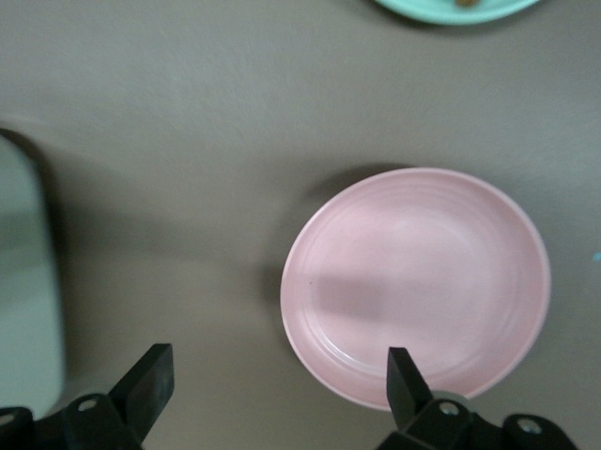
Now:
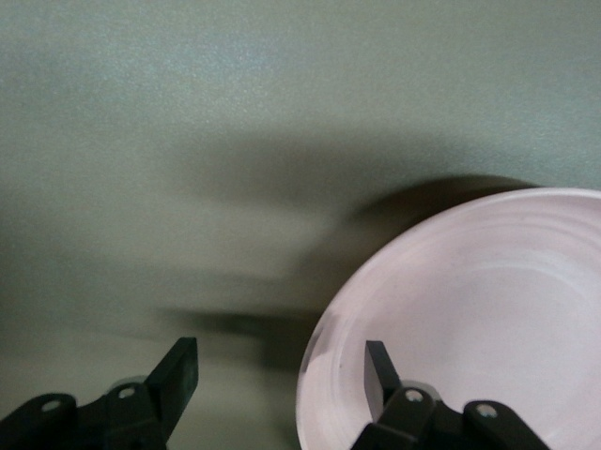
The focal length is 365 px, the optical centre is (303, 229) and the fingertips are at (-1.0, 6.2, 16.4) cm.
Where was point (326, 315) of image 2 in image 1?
[292, 252]
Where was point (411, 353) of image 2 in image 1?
[354, 275]
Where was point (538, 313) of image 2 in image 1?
[433, 249]
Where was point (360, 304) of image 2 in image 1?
[316, 243]
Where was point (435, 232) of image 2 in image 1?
[361, 194]
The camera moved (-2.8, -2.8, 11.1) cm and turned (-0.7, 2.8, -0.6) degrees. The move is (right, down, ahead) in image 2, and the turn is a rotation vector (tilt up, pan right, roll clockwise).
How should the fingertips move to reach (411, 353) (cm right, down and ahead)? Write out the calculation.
In image 1: (354, 275)
Lens distortion: small
With the camera's turn undone = (354, 275) rotated by (0.7, -2.8, 0.6) degrees = (335, 271)
Shift in y = 271 - 353 = -82 px
Pixels from centre = 271 - 229 = 42 px
Depth = (focal length * move down - pixels from centre * move ahead) / shift = (365 * (-2.8) - 42 * 11.1) / (-82) = (-1022 - 466.2) / (-82) = -1488.2 / (-82) = 18.1 cm
Right of the camera = (x - centre x) * depth / focal length = (411 - 303) * 18.1 / 365 = 5.4 cm
Down from the camera = (y - centre y) * depth / focal length = (353 - 229) * 18.1 / 365 = 6.1 cm
Offset = (right, down, depth) - fingertips = (5.4, 6.1, 18.1) - (-1.0, 6.2, 16.4) = (6.4, -0.1, 1.7) cm
Is that point where the fingertips would close? no
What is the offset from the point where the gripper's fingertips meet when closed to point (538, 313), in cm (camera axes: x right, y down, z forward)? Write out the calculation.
In image 1: (433, 249)
Lens distortion: small
With the camera's turn undone = (433, 249) rotated by (0.7, -2.8, 0.6) degrees = (413, 245)
Shift in x = 413 - 538 = -125 px
Pixels from centre = 413 - 303 = 110 px
Depth = (focal length * move right - pixels from centre * move ahead) / shift = (365 * (-2.8) - 110 * 11.1) / (-125) = (-1022 - 1221) / (-125) = -2243 / (-125) = 17.9 cm
Right of the camera: about 11.7 cm
Down from the camera: about 4.2 cm
Offset = (right, down, depth) - fingertips = (11.7, 4.2, 17.9) - (-1.0, 6.2, 16.4) = (12.7, -2.0, 1.5) cm
Is that point where the fingertips would close? no
